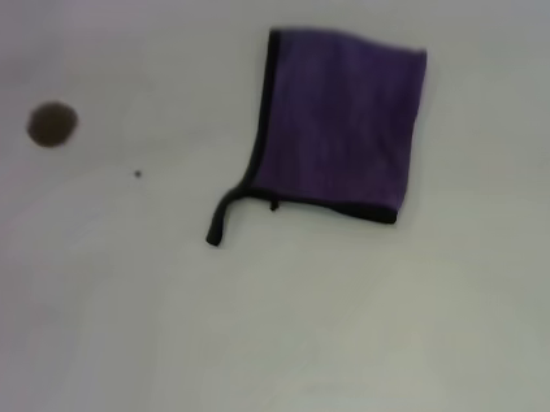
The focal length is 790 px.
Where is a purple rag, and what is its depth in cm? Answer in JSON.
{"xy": [340, 100], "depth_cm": 54.6}
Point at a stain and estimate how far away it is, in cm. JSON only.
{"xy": [51, 126], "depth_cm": 55.6}
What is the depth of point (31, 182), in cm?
54.5
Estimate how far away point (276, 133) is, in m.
0.54
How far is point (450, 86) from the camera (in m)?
0.57
